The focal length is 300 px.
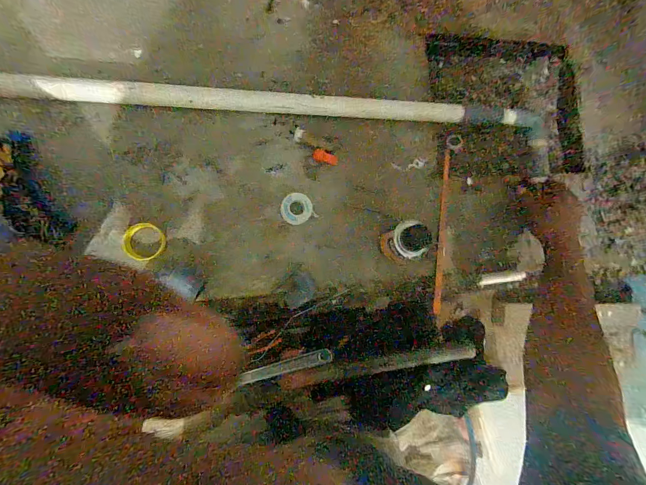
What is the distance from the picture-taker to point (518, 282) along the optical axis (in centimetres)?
62.2

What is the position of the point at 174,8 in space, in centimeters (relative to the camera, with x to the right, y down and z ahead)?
(-26.9, -42.3, 55.1)

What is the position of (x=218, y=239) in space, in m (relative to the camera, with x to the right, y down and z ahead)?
(-0.179, -0.005, 0.522)

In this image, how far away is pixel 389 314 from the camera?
1.859 feet

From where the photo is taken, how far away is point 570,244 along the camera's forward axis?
0.541 meters

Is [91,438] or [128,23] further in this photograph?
[128,23]

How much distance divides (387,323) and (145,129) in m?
0.539

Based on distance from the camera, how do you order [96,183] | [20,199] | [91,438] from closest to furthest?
1. [91,438]
2. [20,199]
3. [96,183]

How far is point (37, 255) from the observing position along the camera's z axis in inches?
15.58

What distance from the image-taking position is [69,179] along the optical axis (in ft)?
1.550

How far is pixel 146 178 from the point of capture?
20.10 inches

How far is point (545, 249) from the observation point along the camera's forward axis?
0.573m

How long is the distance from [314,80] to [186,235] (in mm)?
380

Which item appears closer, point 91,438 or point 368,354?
point 91,438

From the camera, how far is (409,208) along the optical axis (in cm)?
58.2

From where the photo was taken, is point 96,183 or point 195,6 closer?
point 96,183

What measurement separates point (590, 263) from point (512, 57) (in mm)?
484

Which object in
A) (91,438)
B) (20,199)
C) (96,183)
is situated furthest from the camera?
(96,183)

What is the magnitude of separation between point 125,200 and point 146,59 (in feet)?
0.838

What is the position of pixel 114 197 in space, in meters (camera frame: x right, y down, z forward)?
(-0.341, -0.074, 0.498)

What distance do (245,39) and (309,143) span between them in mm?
244

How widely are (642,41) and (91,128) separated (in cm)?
111.8

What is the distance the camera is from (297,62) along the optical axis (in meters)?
0.577
